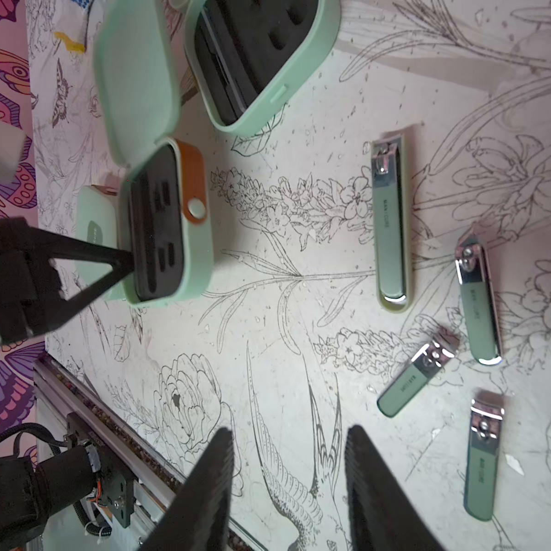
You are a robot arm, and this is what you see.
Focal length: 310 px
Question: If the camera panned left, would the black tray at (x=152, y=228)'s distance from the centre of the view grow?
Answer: no

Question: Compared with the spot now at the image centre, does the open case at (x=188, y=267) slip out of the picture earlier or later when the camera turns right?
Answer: earlier

